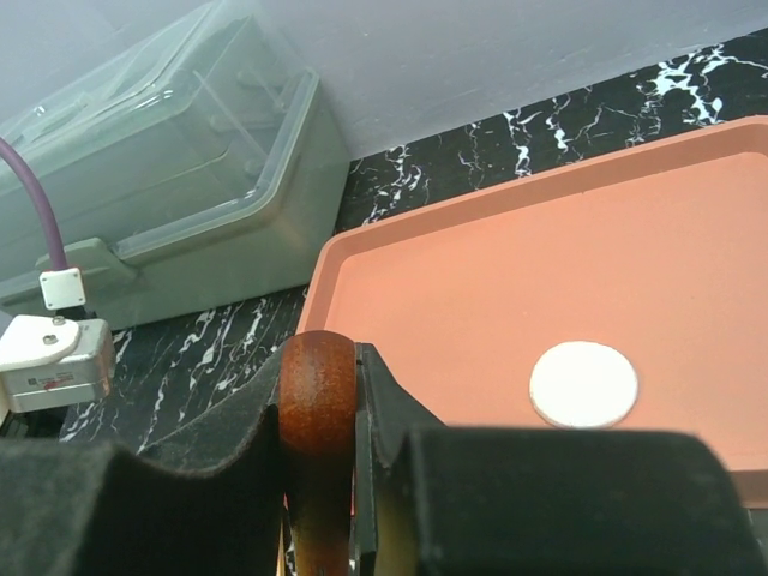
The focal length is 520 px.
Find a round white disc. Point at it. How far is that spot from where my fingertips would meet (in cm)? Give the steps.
Where the fingertips would meet: pixel (326, 355), depth ≈ 14.9 cm
Round white disc: pixel (583, 383), depth ≈ 28.7 cm
Forward = object depth - fingertip depth = 28.7 - 14.9 = 13.8 cm
Right of the fingertips ≈ 13.5 cm
Down from the fingertips ≈ 3.2 cm
Total distance = sqrt(forward^2 + right^2 + down^2) = sqrt(13.8^2 + 13.5^2 + 3.2^2) = 19.6 cm
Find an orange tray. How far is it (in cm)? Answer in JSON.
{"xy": [669, 251], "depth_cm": 32.0}
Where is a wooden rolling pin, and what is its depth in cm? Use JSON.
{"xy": [319, 353], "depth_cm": 9.8}
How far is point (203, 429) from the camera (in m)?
0.084
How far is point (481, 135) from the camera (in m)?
0.518
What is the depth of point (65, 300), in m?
0.255
